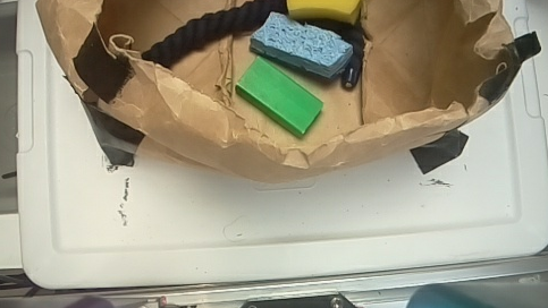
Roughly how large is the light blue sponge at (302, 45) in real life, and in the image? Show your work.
True size ≈ 6.9 cm
Edges: (258, 30), (347, 61)
Size in pixels = √((347 − 258)² + (61 − 30)²) = 94 px
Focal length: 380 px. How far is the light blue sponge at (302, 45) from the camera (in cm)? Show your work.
Distance from the camera = focal length × true size ÷ size in pixels = 380 × 6.9 ÷ 94 = 27.9 cm
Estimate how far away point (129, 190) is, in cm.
28.2
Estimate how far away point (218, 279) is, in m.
0.277
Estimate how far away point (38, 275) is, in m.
0.278
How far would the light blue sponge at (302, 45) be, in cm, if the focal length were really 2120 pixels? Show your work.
Distance from the camera = focal length × true size ÷ size in pixels = 2120 × 6.9 ÷ 94 = 155.6 cm
